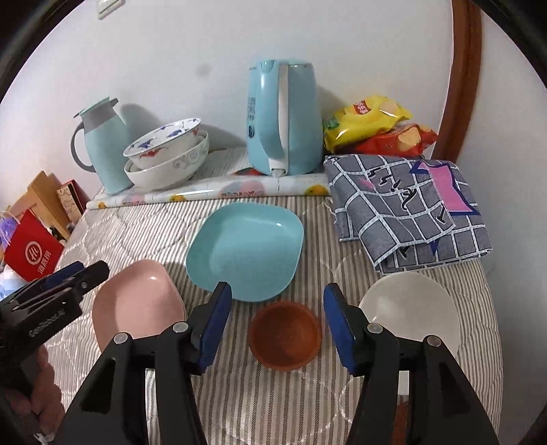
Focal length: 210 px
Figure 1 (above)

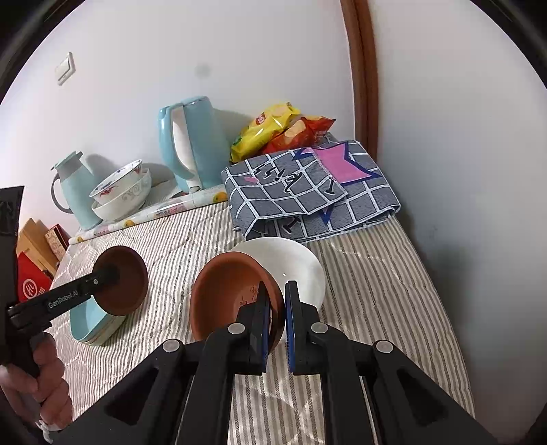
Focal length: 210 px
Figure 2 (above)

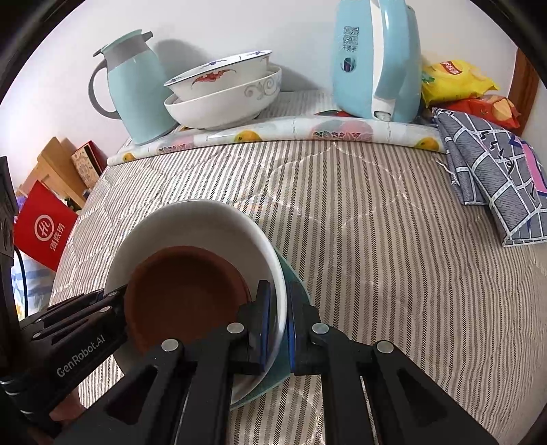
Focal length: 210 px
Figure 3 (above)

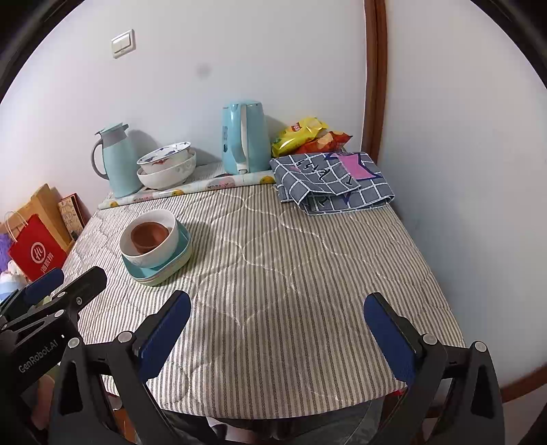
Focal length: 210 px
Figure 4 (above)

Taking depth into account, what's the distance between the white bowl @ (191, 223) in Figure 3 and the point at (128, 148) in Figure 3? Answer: About 382 mm.
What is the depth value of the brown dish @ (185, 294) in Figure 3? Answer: About 113 mm.
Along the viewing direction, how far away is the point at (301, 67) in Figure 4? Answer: About 501 mm.
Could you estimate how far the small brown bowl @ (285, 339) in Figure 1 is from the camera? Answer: About 205 mm.
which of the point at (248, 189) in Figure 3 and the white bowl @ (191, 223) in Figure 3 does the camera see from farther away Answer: The point at (248, 189) in Figure 3.
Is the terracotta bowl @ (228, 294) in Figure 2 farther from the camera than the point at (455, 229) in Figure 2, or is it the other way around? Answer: The point at (455, 229) in Figure 2.
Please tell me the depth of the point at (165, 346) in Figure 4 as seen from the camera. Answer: About 76 mm.
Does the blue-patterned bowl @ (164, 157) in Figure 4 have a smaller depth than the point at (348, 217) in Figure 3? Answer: No.
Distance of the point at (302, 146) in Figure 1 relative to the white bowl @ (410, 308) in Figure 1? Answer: About 285 mm.
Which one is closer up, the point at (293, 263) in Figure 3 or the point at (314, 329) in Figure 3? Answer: The point at (314, 329) in Figure 3.
